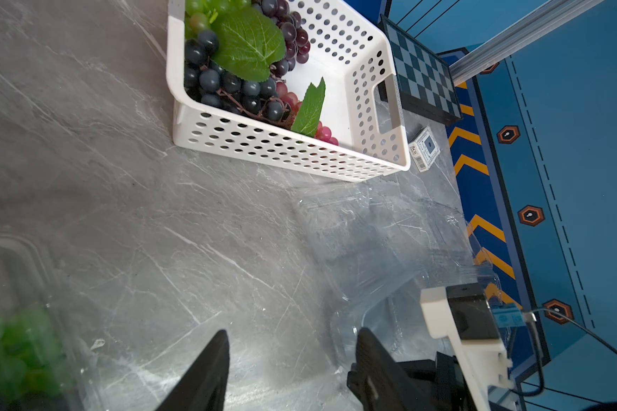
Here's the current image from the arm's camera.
Question: Determine how far the end effector tips are from the green leaf near (249,36).
A: 248 millimetres B: 59 millimetres C: 121 millimetres D: 29 millimetres
Answer: A

Question: I need to line up with the white basket near (350,53). How far sideways?
A: 90 millimetres to the right B: 90 millimetres to the left
Answer: A

Question: How far left/right, up/down and in/out from the fingertips is the container near (26,368)?
A: 171 millimetres to the right, 66 millimetres down and 29 millimetres forward B: 171 millimetres to the right, 66 millimetres up and 29 millimetres forward C: 171 millimetres to the left, 66 millimetres down and 29 millimetres forward D: 171 millimetres to the left, 66 millimetres up and 29 millimetres forward
Answer: C

Question: Please report the distance between the lens and the white basket near (350,53).
A: 383 millimetres B: 781 millimetres C: 92 millimetres D: 187 millimetres
Answer: A

